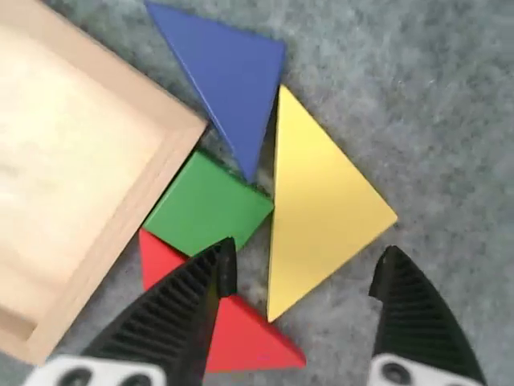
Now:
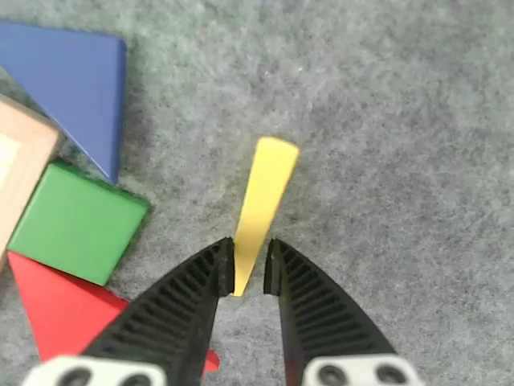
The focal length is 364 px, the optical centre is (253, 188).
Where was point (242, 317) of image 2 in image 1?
[333, 317]
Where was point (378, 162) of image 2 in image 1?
[490, 179]
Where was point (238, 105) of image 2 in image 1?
[366, 112]
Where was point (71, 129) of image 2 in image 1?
[219, 122]
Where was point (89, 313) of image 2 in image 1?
hidden
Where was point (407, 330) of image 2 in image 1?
[486, 346]
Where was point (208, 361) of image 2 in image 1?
[300, 355]
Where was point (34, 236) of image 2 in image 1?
[166, 219]
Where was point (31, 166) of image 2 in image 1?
[175, 153]
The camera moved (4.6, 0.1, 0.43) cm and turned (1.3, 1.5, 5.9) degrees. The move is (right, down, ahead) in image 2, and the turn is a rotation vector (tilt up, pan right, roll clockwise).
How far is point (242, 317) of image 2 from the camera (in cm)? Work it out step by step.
Same point in image 1: (333, 317)
Lens distortion: small
Without the rotation = (333, 317) rotated by (-1.3, -1.5, -5.9) degrees = (337, 317)
Disparity in x = 337 - 242 = 95 px
Pixels from centre = 337 - 253 = 84 px
Depth = (focal length * move right - pixels from centre * move ahead) / disparity = (364 * 4.6 - 84 * 0.43) / 95 = (1674.4 - 36.12) / 95 = 1638.28 / 95 = 17.2 cm
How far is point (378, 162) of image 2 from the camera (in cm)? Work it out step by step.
Same point in image 1: (490, 179)
Lens distortion: small
Without the rotation = (490, 179) rotated by (-1.3, -1.5, -5.9) degrees = (475, 164)
Disparity in x = 475 - 378 = 97 px
Pixels from centre = 475 - 253 = 222 px
Depth = (focal length * move right - pixels from centre * move ahead) / disparity = (364 * 4.6 - 222 * 0.43) / 97 = (1674.4 - 95.46) / 97 = 1578.94 / 97 = 16.3 cm
